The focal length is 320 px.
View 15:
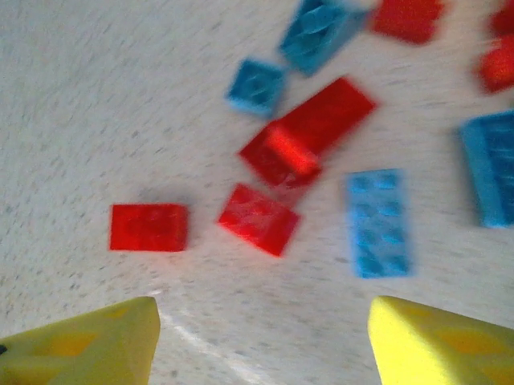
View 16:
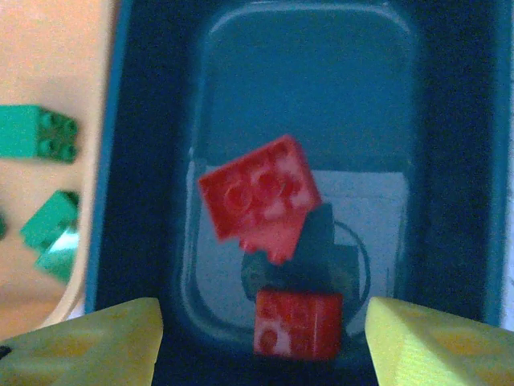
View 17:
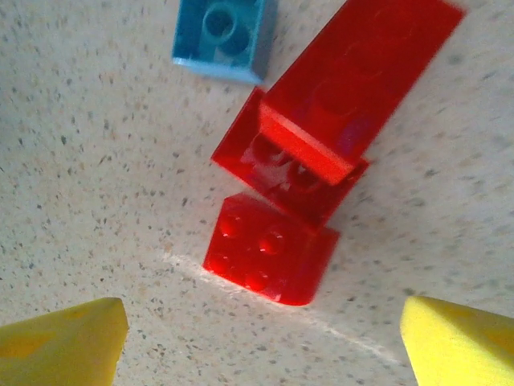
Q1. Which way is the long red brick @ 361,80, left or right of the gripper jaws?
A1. right

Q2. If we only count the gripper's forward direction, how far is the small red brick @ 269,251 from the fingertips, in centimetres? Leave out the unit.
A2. 2.9

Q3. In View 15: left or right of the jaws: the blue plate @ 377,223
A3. right

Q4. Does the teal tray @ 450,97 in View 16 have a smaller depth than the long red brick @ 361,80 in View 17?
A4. No.

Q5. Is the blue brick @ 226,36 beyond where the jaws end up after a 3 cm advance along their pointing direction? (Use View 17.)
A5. Yes.

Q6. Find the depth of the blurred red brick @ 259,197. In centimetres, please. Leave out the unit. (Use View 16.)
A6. 15.9

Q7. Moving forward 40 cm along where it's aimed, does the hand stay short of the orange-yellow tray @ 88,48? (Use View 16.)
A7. No.

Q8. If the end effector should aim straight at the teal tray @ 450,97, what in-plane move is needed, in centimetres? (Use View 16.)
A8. right 9.0; up 4.9

